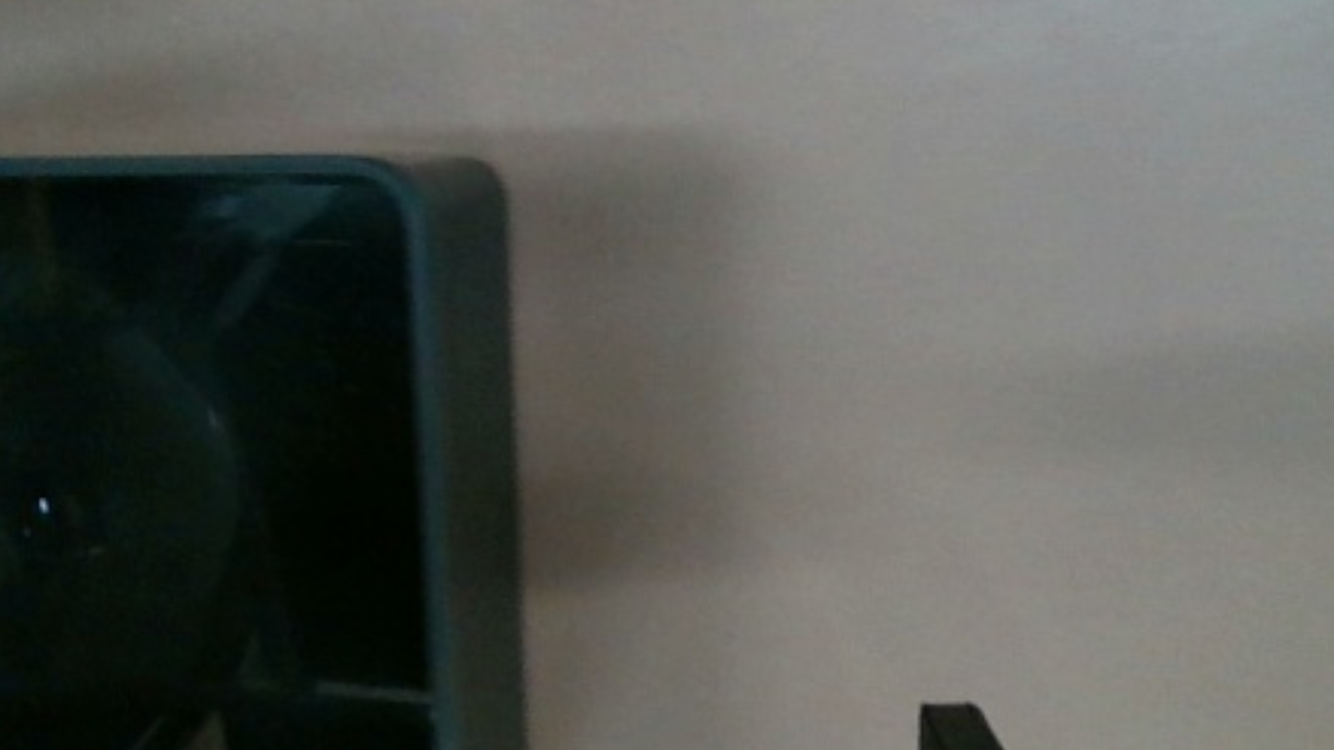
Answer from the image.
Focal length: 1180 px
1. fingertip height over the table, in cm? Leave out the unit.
17.2
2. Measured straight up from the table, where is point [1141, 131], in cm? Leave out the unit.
0.0
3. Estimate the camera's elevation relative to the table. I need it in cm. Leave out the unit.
31.7
